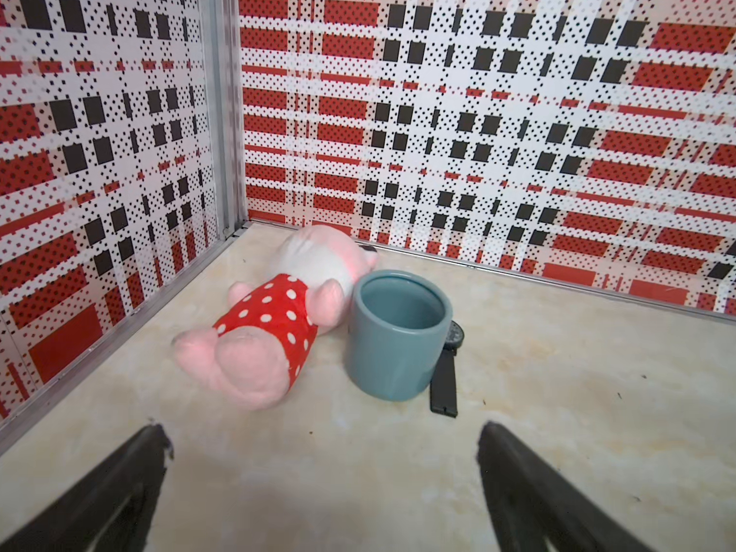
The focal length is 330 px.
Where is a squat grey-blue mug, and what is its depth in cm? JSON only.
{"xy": [401, 309], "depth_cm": 29.3}
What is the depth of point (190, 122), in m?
0.435
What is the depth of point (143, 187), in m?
0.378
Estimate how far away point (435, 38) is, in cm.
39.7
